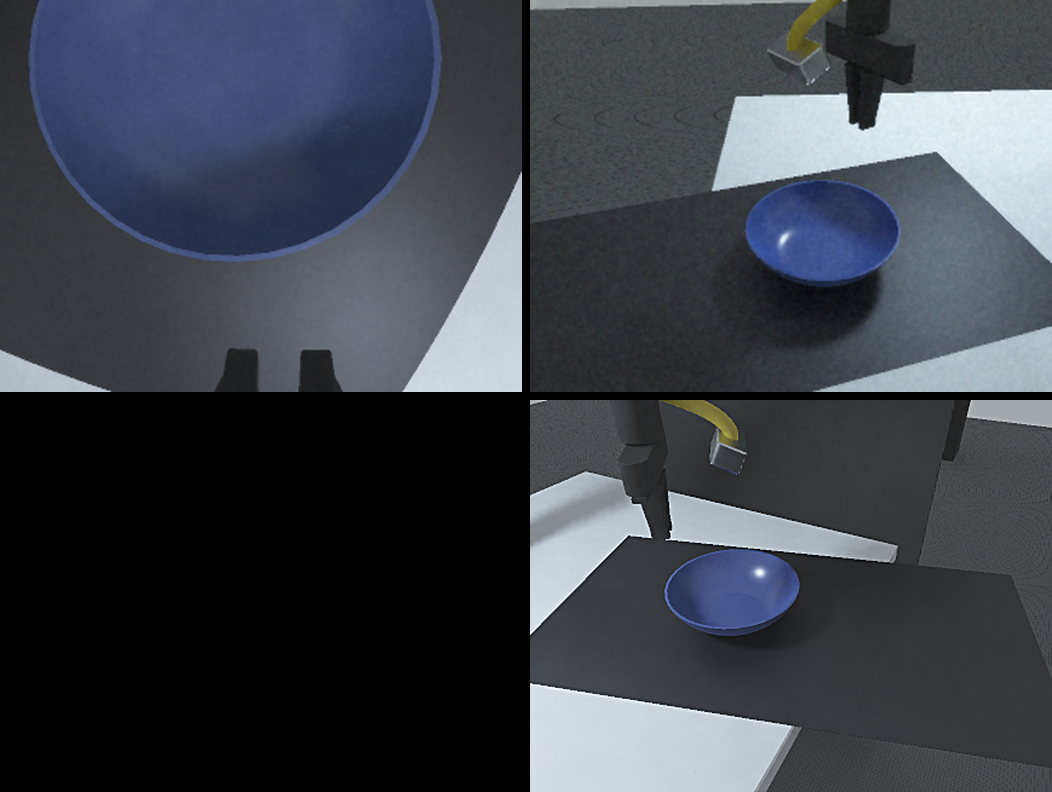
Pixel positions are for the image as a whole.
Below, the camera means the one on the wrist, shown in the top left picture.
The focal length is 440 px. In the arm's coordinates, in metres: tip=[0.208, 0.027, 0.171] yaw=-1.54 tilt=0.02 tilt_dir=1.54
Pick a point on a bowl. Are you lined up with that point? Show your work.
Bowl: at (235, 61)
Spot straight below the gripper: (285, 213)
Gap right in the picture: about -0.026 m
Gap up in the picture: about 0.069 m
Picture right, in the arm's axes = (cos(yaw), sin(yaw)) = (cos(-1.54), sin(-1.54)) = (0.031, -1.000)
Picture up, in the arm's axes = (-sin(yaw), cos(yaw)) = (1.000, 0.031)
Move = gap right * picture right + gap up * picture up = -0.026 * (0.031, -1.000) + 0.069 * (1.000, 0.031) = (0.068, 0.028) m
New position = tip + move = (0.208, 0.027) + (0.068, 0.028) = (0.276, 0.055) m
Distance to move = sqrt(0.068^2 + 0.028^2) = 0.074 m
Lined up (within 0.02 m)? 0.074 >= 0.02, so no
